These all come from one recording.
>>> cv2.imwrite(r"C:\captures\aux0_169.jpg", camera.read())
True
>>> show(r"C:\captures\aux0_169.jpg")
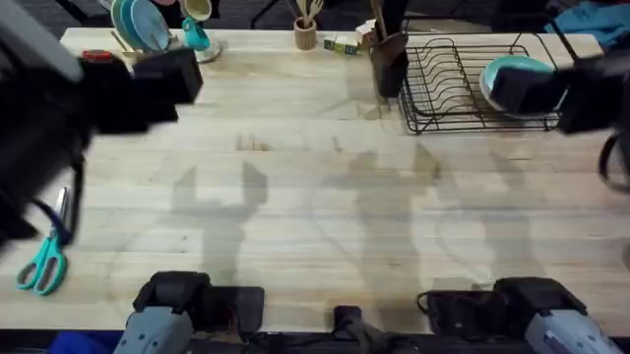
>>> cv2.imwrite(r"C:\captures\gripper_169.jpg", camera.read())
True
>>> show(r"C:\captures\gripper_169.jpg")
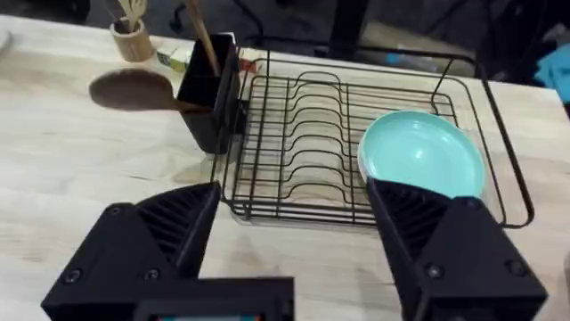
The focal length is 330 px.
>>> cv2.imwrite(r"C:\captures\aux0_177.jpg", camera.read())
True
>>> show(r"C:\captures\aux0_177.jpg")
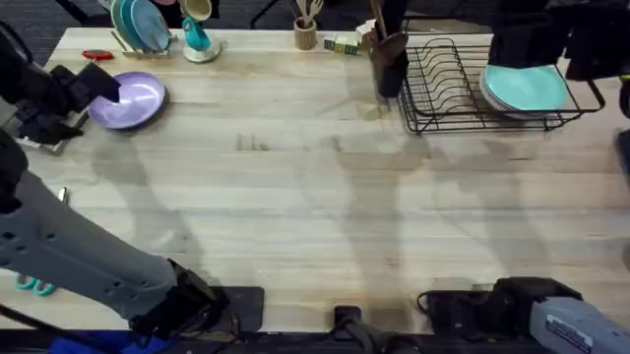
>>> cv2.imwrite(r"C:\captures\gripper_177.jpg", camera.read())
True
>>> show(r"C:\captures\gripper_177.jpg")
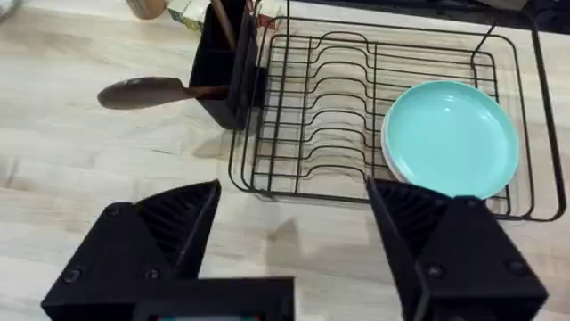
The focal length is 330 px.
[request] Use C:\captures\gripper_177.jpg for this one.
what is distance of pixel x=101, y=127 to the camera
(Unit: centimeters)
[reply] About 51.5 cm.
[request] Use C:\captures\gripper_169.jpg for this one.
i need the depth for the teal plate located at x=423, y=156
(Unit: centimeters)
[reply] About 49.3 cm.
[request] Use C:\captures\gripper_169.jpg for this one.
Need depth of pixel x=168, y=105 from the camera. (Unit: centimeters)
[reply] About 36.4 cm.
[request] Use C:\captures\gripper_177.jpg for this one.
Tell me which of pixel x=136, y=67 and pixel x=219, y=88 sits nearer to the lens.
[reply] Pixel x=219, y=88.
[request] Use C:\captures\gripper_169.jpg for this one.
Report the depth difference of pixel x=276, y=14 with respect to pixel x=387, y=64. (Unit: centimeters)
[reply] About 30.5 cm.
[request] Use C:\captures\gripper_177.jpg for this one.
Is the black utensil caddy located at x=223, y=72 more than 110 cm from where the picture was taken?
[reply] No.
